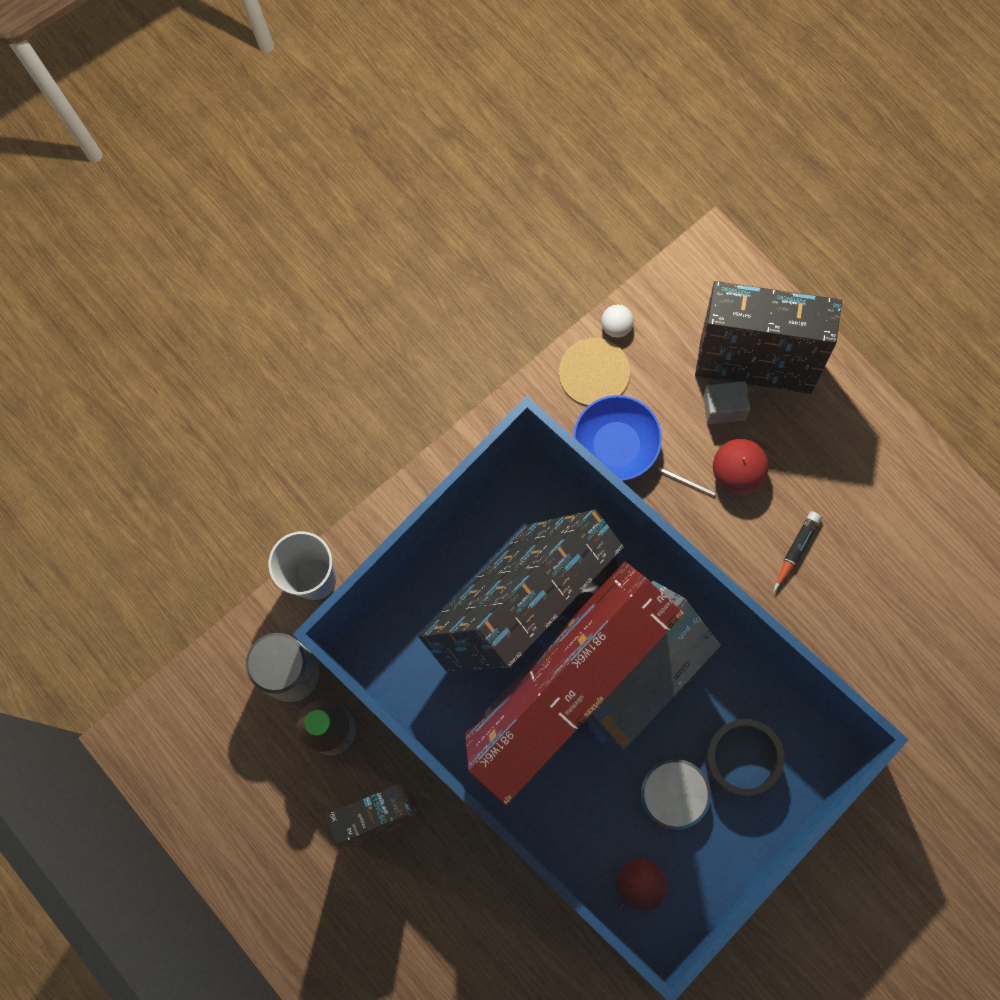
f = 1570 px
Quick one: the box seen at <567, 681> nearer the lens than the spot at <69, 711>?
yep

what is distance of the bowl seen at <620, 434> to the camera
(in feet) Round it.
about 7 ft

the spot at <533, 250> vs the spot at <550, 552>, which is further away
the spot at <533, 250>

